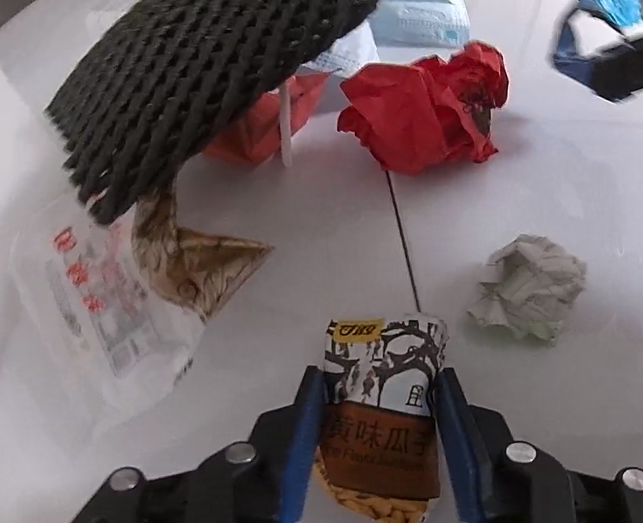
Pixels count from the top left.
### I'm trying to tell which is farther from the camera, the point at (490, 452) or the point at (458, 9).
The point at (458, 9), by depth.

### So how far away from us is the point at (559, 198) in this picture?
Somewhere near 147 mm.

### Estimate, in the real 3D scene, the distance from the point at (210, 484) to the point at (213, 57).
Best guess: 120 mm.

